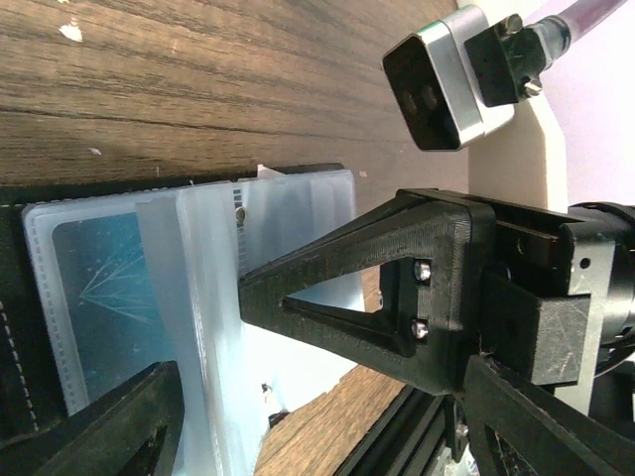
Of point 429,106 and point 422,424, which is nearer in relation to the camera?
point 429,106

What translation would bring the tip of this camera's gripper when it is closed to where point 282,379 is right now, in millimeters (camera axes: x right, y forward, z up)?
(-17, 64, -22)

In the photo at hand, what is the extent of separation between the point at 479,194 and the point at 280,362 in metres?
0.108

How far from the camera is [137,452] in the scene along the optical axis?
8.1cm

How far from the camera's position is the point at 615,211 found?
0.484 ft

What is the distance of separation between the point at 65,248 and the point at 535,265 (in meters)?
0.126

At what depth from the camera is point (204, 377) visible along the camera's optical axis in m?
0.122

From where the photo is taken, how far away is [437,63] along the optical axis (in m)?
0.122

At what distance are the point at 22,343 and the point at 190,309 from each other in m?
0.041

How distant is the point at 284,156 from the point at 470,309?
99 millimetres

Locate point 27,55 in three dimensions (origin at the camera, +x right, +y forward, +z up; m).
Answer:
(-0.070, 0.092, 0.045)

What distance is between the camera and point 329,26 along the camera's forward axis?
0.656ft

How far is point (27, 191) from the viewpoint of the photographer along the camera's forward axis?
0.092 m

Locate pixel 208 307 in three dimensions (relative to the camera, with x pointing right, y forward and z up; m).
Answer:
(-0.036, 0.124, -0.021)

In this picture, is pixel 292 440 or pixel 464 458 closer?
pixel 292 440

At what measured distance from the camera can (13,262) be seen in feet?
0.285

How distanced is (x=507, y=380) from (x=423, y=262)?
0.054m

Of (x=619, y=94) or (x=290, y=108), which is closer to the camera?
(x=290, y=108)

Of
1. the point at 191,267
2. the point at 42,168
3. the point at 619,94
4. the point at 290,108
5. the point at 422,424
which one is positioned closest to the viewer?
the point at 42,168

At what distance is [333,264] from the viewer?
13.0 cm

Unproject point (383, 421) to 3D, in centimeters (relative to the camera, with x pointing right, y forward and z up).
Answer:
(4.2, 25.9, -12.1)

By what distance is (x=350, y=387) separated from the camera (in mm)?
221

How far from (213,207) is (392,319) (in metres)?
0.081

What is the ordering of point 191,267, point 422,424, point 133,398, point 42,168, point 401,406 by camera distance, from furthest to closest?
point 422,424, point 401,406, point 191,267, point 42,168, point 133,398

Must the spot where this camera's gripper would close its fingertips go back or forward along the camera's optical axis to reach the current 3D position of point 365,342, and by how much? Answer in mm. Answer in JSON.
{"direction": "forward", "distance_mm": 40}

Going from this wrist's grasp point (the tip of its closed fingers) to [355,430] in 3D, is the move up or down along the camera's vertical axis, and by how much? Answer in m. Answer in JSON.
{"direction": "down", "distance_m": 0.076}

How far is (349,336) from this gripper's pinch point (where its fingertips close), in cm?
4.1
